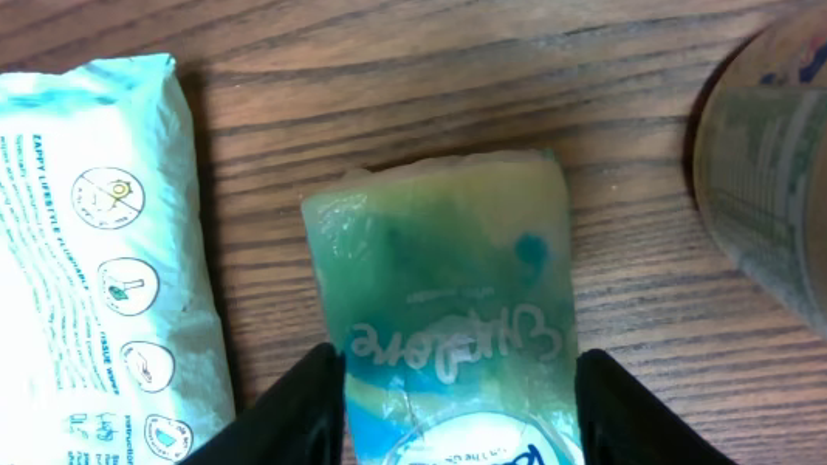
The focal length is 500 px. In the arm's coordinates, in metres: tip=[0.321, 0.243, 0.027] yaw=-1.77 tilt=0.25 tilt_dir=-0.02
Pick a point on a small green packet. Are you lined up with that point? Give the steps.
Small green packet: pixel (440, 270)
Spot straight below the gripper: (474, 362)
Error right in the image ≈ -0.007 m
Error up in the image ≈ 0.019 m
Image right, in the arm's axes = (cos(yaw), sin(yaw)) = (cos(-1.77), sin(-1.77)) = (-0.198, -0.980)
Image up, in the arm's axes = (-sin(yaw), cos(yaw)) = (0.980, -0.198)
Move = error right × image right + error up × image up = -0.007 × (-0.198, -0.980) + 0.019 × (0.980, -0.198) = (0.020, 0.003) m
Goal = tip + move = (0.321, 0.243) + (0.020, 0.003) = (0.341, 0.246) m
Distance to move = √(0.020² + 0.003²) = 0.02022 m
Lined up (within 0.02 m)? 0.02022 ≥ 0.02, so no
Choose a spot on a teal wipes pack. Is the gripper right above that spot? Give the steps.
Teal wipes pack: pixel (90, 254)
Spot straight below the gripper: (474, 362)
Error right in the image ≈ -0.080 m
Error up in the image ≈ 0.019 m
Image right, in the arm's axes = (cos(yaw), sin(yaw)) = (cos(-1.77), sin(-1.77)) = (-0.198, -0.980)
Image up, in the arm's axes = (-sin(yaw), cos(yaw)) = (0.980, -0.198)
Move = error right × image right + error up × image up = -0.080 × (-0.198, -0.980) + 0.019 × (0.980, -0.198) = (0.034, 0.075) m
Goal = tip + move = (0.321, 0.243) + (0.034, 0.075) = (0.355, 0.318) m
Distance to move = √(0.034² + 0.075²) = 0.082 m
Lined up (within 0.02 m)? 0.082 ≥ 0.02, so no
